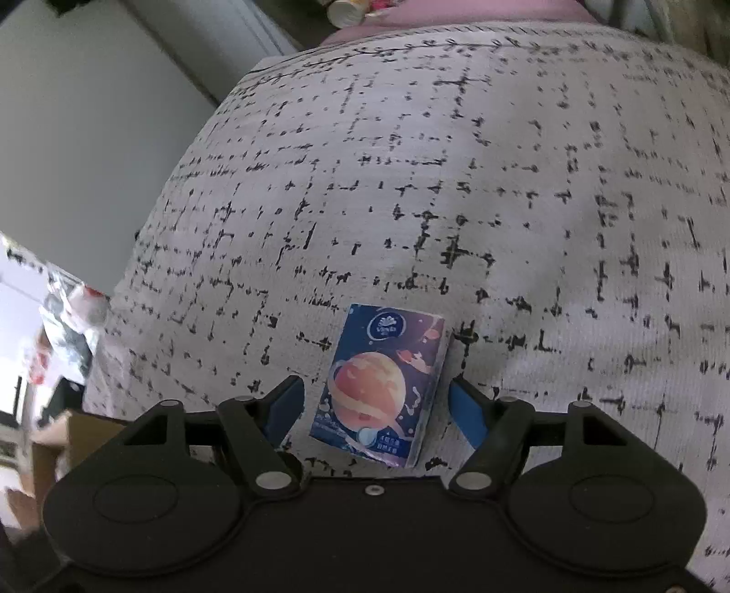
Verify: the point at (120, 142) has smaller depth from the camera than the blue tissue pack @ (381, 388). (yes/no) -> no
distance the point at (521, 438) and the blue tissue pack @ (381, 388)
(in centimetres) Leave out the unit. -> 8.3
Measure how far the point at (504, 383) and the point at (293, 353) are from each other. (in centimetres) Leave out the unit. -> 12.1
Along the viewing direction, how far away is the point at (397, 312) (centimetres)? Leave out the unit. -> 16.5
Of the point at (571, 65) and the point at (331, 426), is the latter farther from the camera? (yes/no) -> no
